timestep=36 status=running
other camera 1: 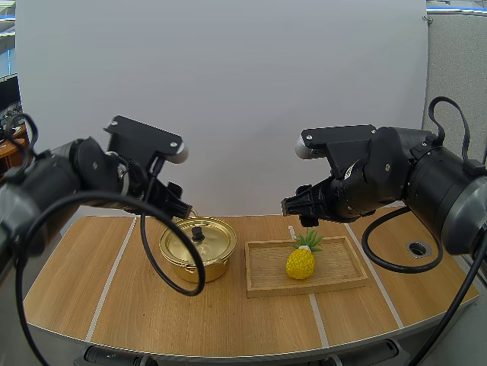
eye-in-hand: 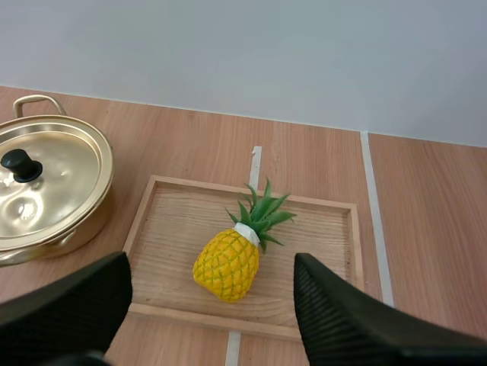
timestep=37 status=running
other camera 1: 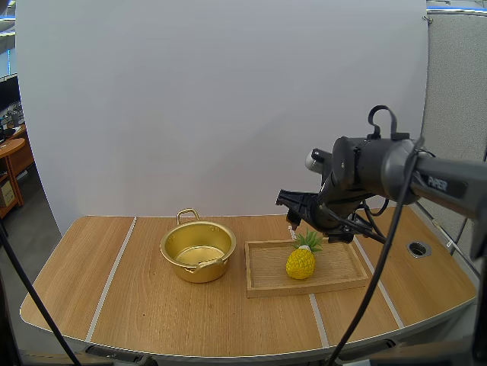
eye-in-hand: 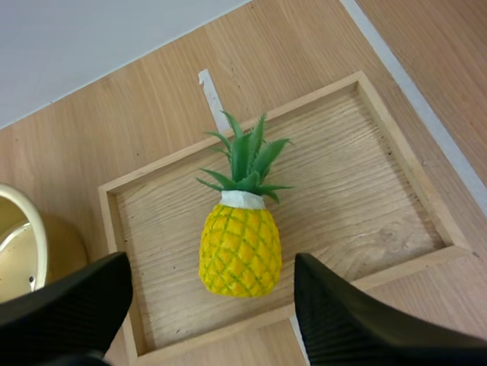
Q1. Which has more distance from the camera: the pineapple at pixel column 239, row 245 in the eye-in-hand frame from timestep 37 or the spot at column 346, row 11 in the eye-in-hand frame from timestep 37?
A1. the spot at column 346, row 11 in the eye-in-hand frame from timestep 37

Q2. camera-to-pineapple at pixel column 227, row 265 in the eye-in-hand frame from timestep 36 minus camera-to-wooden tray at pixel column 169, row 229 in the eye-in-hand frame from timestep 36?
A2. about -7.7 cm

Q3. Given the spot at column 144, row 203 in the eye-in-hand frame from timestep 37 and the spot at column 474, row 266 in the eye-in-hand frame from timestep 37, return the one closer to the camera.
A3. the spot at column 474, row 266 in the eye-in-hand frame from timestep 37

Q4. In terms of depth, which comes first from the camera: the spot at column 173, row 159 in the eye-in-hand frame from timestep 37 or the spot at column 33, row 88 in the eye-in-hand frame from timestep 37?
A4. the spot at column 173, row 159 in the eye-in-hand frame from timestep 37

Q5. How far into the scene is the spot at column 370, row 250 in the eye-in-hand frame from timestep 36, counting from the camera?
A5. about 35.7 cm

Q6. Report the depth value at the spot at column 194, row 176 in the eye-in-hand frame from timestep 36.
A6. about 40.3 cm

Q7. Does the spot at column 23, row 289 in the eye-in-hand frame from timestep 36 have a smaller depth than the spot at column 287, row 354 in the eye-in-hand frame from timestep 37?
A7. no

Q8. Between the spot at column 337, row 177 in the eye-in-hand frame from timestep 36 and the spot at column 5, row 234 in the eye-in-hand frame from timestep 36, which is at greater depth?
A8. the spot at column 337, row 177 in the eye-in-hand frame from timestep 36

